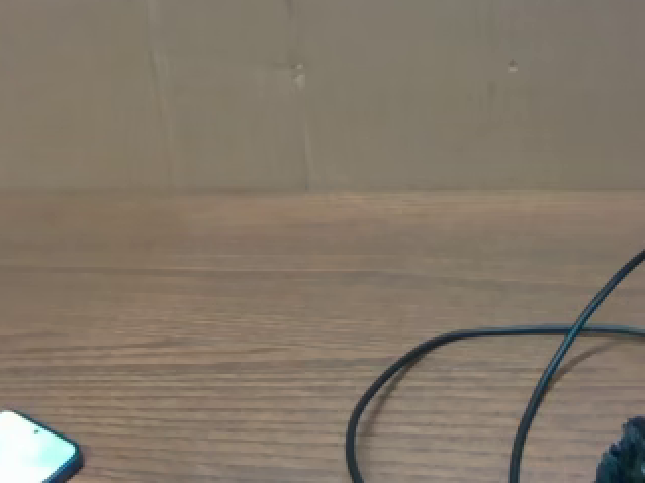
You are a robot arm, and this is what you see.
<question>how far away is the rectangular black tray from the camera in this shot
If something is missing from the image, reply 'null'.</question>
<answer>null</answer>
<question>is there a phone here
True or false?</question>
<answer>True.</answer>
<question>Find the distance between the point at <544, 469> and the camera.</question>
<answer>Maybe 12.9 in.</answer>
